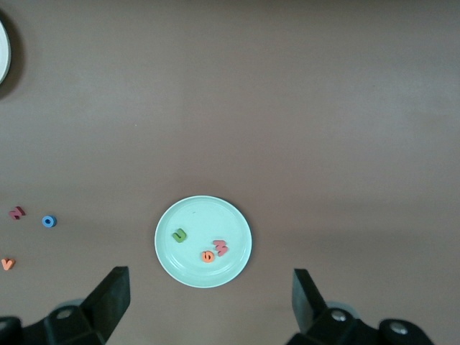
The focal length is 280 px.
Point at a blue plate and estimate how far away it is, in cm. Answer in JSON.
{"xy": [208, 219], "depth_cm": 57.7}
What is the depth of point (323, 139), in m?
0.556
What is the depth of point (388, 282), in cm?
59.4
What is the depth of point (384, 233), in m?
0.580
